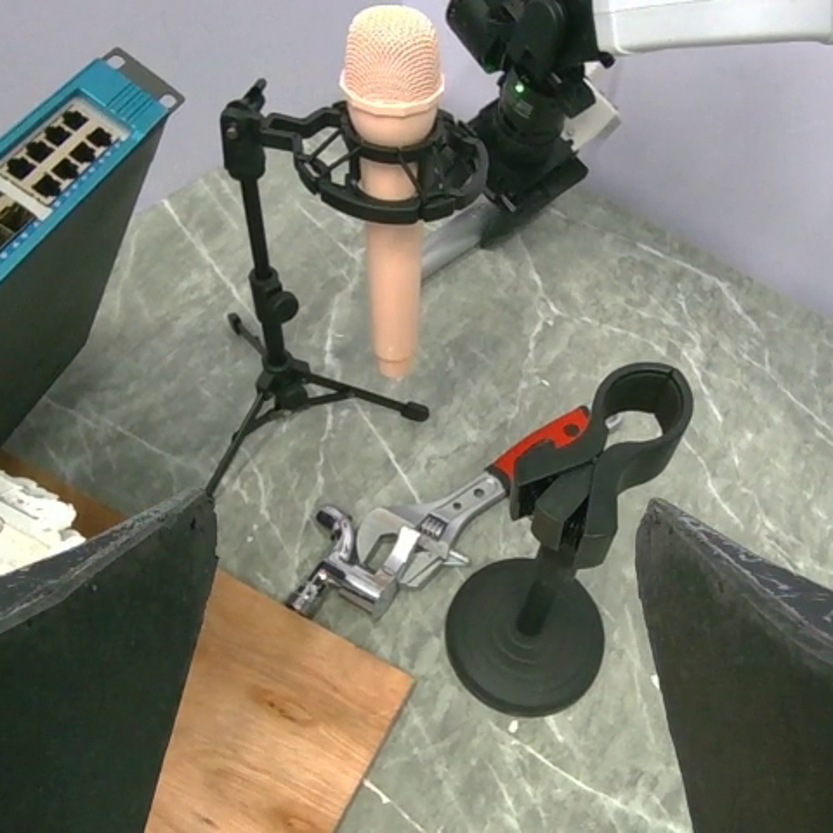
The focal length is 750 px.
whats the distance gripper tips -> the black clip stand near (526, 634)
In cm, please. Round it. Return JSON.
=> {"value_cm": 38}
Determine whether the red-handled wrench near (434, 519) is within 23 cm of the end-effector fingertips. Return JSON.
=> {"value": false}
